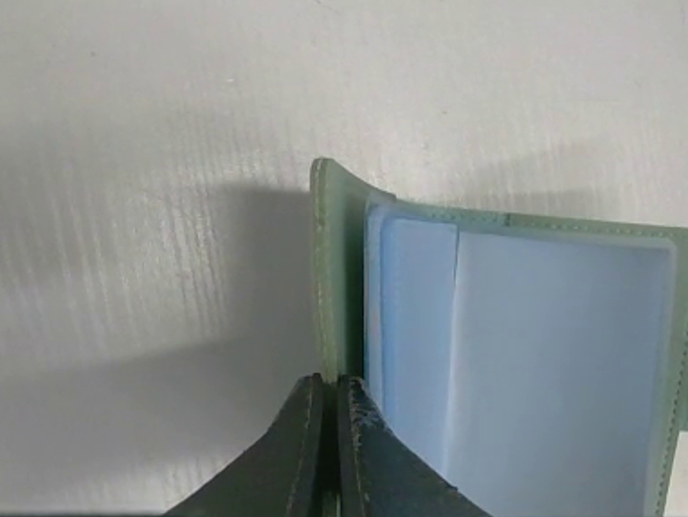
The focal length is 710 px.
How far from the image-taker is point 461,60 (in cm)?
21.6

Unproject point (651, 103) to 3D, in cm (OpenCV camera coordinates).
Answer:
(10.0, -5.1, 23.8)

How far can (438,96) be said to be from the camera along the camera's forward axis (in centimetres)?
21.4

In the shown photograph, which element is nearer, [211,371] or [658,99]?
[211,371]

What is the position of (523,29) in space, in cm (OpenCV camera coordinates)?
(5.4, -6.9, 22.1)

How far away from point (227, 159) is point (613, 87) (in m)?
0.127

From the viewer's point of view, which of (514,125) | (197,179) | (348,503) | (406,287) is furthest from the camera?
(514,125)

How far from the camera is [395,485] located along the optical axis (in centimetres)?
8.6

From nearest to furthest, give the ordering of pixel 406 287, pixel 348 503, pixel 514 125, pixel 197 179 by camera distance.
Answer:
pixel 348 503 < pixel 406 287 < pixel 197 179 < pixel 514 125

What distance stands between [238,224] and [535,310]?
84 mm

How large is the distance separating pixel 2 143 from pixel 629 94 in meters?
0.189

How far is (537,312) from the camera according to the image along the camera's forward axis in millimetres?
187

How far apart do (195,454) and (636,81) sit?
18.2cm

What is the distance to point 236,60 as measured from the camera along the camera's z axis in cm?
19.5

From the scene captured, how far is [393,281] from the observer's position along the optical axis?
0.162m

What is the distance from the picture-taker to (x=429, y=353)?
0.177m

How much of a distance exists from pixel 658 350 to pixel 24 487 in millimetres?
174

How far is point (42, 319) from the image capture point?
181mm

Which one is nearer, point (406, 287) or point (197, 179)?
point (406, 287)

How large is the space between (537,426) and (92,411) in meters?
0.120

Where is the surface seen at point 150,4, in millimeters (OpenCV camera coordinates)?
(-51, -65, 187)

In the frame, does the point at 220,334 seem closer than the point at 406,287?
No

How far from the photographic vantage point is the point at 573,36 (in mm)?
227
